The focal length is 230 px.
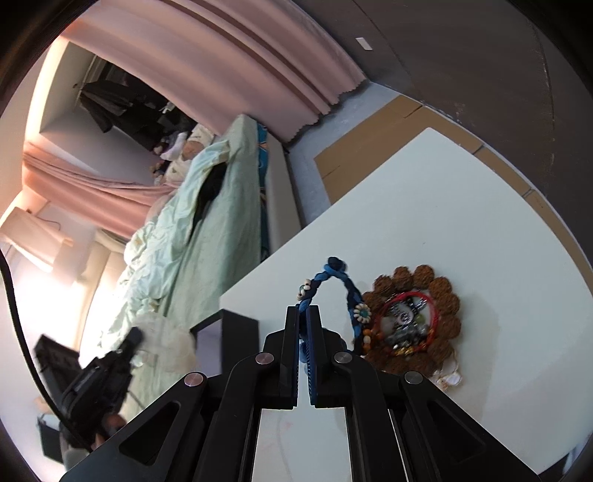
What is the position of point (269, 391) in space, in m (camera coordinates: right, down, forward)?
(-0.010, 0.046, 0.066)

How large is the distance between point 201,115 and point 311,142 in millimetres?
804

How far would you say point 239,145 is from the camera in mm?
928

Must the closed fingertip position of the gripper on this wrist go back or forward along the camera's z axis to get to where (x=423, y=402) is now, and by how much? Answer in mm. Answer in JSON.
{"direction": "back", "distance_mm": 78}

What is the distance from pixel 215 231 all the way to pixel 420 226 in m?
0.531

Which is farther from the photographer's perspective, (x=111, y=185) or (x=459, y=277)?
(x=111, y=185)

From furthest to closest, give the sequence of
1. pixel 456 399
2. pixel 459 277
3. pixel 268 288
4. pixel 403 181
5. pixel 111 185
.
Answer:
pixel 111 185 > pixel 268 288 > pixel 403 181 > pixel 459 277 > pixel 456 399

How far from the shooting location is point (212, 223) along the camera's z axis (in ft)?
2.114

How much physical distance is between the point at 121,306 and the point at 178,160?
1207mm

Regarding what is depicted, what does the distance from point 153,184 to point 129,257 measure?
2.920 feet

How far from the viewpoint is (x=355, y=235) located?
9.81 inches

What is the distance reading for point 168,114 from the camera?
6.538 ft

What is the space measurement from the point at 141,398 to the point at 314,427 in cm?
84.5

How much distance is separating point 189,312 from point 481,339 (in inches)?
21.92

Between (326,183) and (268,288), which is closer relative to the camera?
(268,288)

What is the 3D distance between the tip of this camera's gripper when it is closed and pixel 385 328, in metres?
0.077

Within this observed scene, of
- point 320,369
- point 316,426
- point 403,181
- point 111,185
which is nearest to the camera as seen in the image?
point 320,369

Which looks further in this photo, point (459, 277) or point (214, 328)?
point (214, 328)

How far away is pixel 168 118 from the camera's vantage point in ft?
6.785

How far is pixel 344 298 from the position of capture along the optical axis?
22.6 cm

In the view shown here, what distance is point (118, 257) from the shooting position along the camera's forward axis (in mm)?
1912

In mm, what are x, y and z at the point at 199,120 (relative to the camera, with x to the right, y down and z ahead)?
(-711, -951, 1301)

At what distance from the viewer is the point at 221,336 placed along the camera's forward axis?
0.802ft

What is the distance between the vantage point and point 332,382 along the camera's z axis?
0.069m

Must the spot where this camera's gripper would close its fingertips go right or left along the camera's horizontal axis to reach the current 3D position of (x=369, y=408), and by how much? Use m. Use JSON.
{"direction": "right", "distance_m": 0.019}

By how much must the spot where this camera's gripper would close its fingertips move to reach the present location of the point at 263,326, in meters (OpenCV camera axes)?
(-0.050, 0.059, 0.164)

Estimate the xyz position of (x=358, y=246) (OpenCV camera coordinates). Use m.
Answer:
(0.063, -0.010, 0.241)
